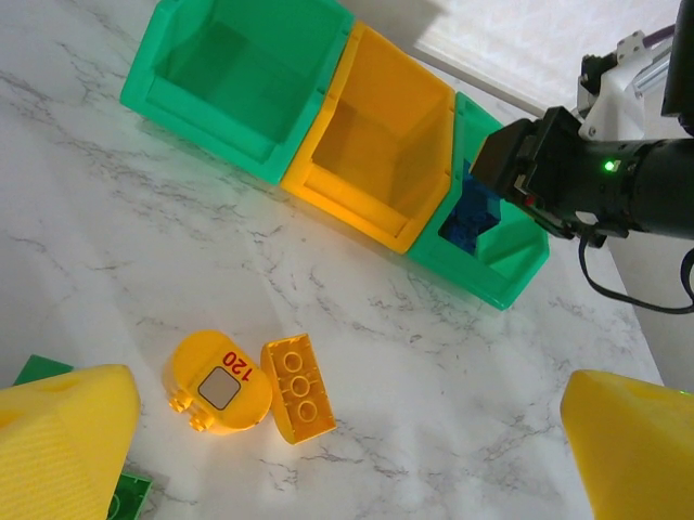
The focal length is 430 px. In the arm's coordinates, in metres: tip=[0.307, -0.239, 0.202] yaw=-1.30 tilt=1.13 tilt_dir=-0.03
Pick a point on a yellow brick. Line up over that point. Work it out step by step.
Yellow brick: pixel (298, 391)
Where the gripper would land: (169, 454)
Error right in the image ~ 0.070 m
Error up in the image ~ 0.042 m
Image right, in the arm's axes = (cos(yaw), sin(yaw)) = (cos(-1.30), sin(-1.30)) = (0.267, -0.964)
Image up, in the arm's axes = (-sin(yaw), cos(yaw)) = (0.964, 0.267)
Move = error right * image right + error up * image up = 0.070 * (0.267, -0.964) + 0.042 * (0.964, 0.267) = (0.059, -0.056) m
New position = tip + move = (0.307, -0.239) + (0.059, -0.056) = (0.366, -0.295) m
Distance to move = sqrt(0.059**2 + (-0.056)**2) = 0.081 m
Lined up before the move (within 0.02 m)? 0.081 >= 0.02, so no
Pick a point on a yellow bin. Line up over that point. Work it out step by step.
Yellow bin: pixel (369, 163)
Where the gripper would land: (169, 454)
Error right in the image ~ 0.133 m
Error up in the image ~ 0.274 m
Image right, in the arm's axes = (cos(yaw), sin(yaw)) = (cos(-1.30), sin(-1.30)) = (0.267, -0.964)
Image up, in the arm's axes = (-sin(yaw), cos(yaw)) = (0.964, 0.267)
Move = error right * image right + error up * image up = 0.133 * (0.267, -0.964) + 0.274 * (0.964, 0.267) = (0.300, -0.055) m
New position = tip + move = (0.307, -0.239) + (0.300, -0.055) = (0.607, -0.294) m
Distance to move = sqrt(0.300**2 + (-0.055)**2) = 0.305 m
Lined up before the move (within 0.02 m)? 0.305 >= 0.02, so no
